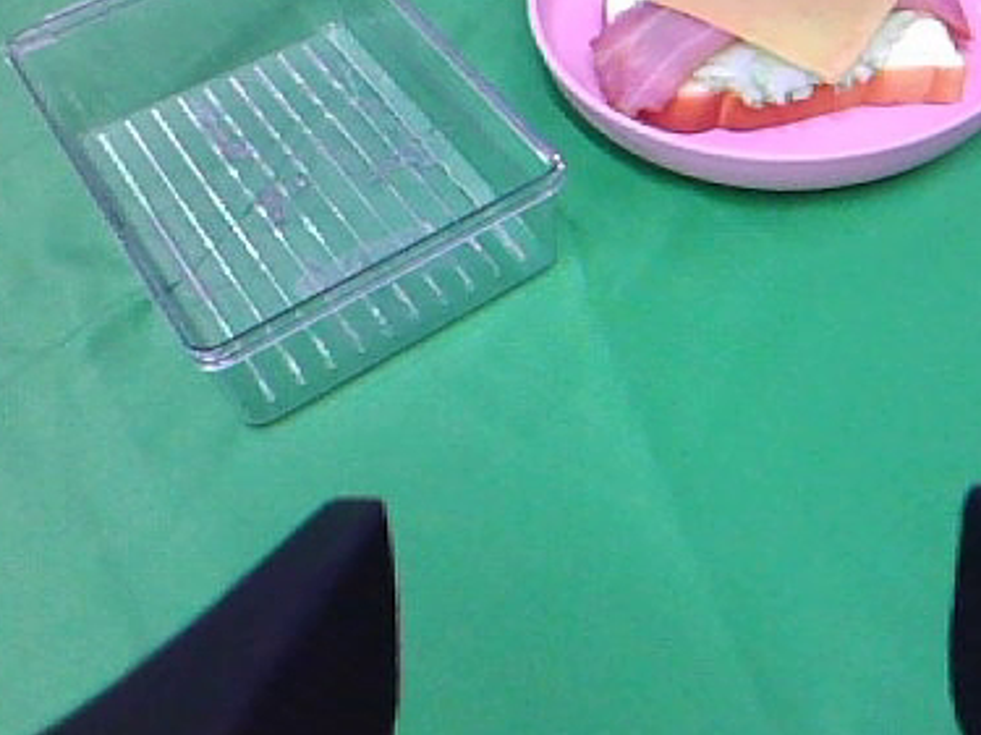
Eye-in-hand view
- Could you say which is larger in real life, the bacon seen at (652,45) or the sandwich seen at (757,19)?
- The sandwich
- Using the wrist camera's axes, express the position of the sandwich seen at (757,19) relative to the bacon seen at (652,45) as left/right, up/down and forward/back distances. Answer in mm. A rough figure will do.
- Right by 41 millimetres, up by 10 millimetres and back by 0 millimetres
